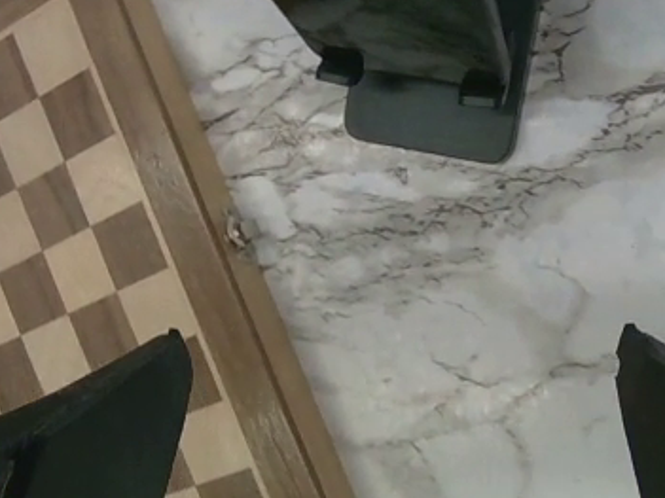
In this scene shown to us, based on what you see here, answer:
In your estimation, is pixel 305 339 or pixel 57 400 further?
pixel 305 339

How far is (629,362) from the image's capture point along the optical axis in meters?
0.14

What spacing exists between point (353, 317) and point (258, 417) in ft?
0.19

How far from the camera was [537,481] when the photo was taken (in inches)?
11.69

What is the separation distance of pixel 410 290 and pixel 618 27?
5.19 inches

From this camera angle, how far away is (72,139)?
1.118ft

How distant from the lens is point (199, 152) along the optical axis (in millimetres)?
331

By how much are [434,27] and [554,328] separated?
130mm

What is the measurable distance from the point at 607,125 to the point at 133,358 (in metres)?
0.20

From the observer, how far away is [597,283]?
27.8cm

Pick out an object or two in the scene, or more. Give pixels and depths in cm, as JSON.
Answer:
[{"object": "phone stand", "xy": [474, 103], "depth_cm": 25.2}]

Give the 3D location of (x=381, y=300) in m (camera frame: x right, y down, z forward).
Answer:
(0.021, 0.022, 0.316)

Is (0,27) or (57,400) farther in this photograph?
(0,27)

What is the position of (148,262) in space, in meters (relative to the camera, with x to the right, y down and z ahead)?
(-0.078, 0.006, 0.332)

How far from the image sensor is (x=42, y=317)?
359mm

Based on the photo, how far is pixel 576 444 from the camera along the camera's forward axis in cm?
28.8

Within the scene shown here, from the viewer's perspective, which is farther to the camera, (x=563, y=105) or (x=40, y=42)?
(x=40, y=42)

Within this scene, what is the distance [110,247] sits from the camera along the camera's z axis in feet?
1.11
